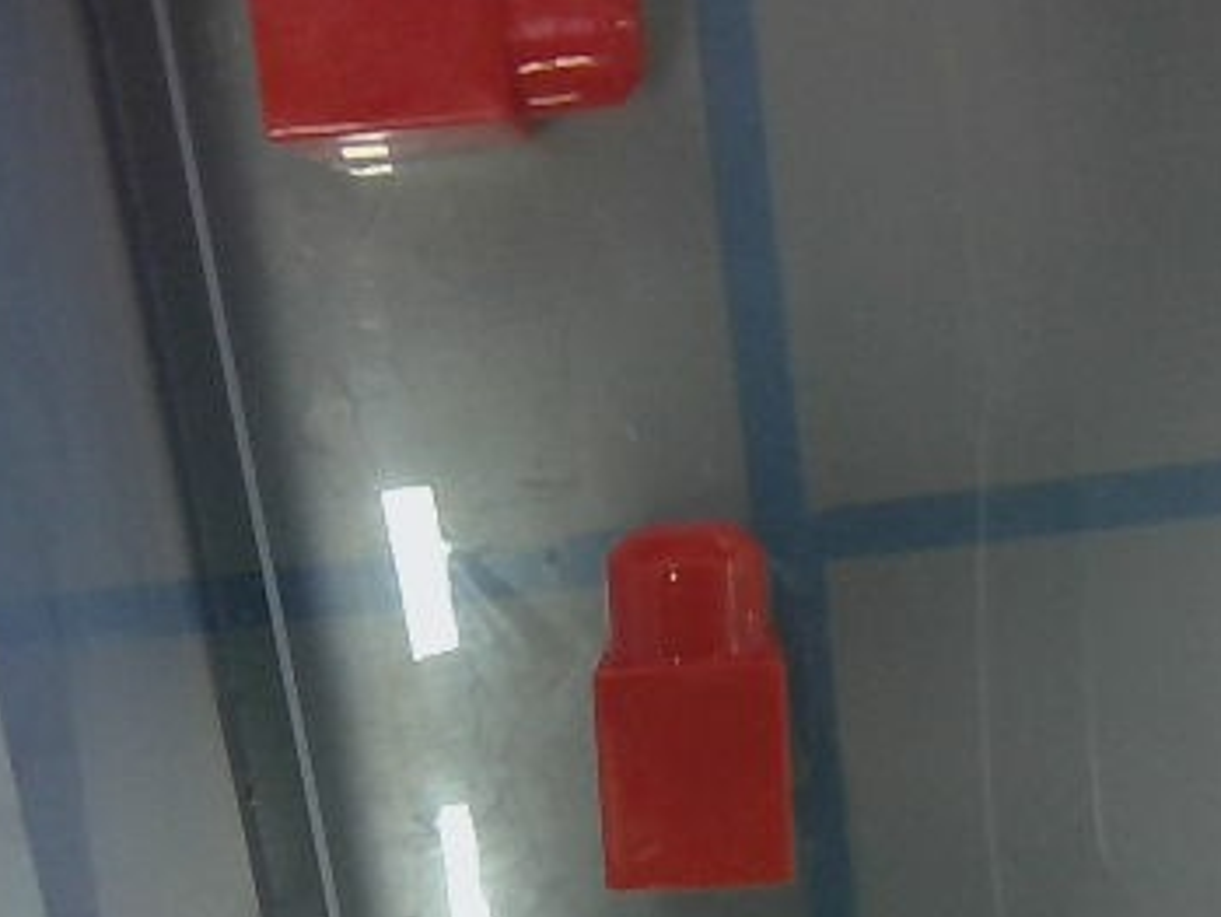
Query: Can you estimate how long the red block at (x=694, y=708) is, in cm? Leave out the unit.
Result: 6
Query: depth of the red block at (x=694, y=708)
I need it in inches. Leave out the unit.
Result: 10
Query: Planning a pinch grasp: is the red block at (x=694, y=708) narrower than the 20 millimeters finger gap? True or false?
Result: false
